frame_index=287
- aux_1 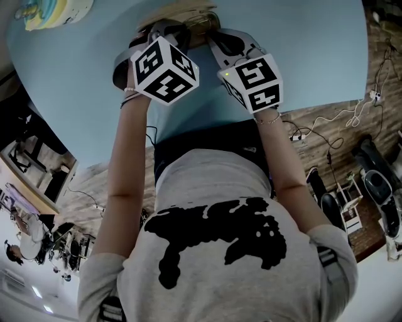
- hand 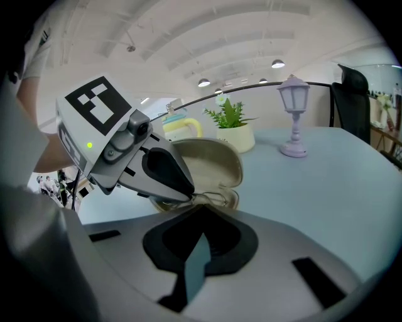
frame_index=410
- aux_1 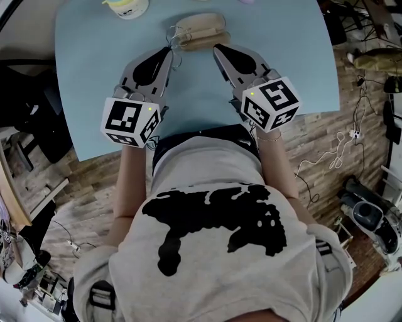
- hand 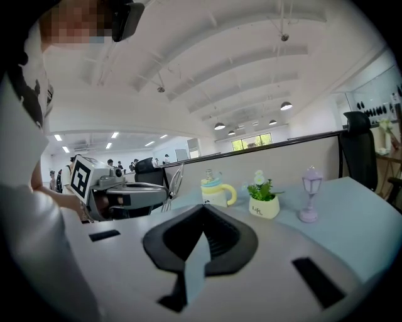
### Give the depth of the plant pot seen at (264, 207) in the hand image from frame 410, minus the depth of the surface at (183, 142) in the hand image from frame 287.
131 millimeters

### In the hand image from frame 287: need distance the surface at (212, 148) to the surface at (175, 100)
5541 millimeters

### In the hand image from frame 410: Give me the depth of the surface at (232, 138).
5450 millimeters

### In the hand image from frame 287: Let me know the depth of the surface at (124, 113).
76 millimeters

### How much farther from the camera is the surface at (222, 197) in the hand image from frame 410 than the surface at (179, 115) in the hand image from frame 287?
74 millimeters

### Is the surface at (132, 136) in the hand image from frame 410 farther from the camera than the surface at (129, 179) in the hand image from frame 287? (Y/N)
Y

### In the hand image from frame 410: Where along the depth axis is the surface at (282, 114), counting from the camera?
4580 millimeters

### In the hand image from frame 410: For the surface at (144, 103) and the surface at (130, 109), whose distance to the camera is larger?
the surface at (144, 103)

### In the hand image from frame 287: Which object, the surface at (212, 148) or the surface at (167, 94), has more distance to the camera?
the surface at (167, 94)

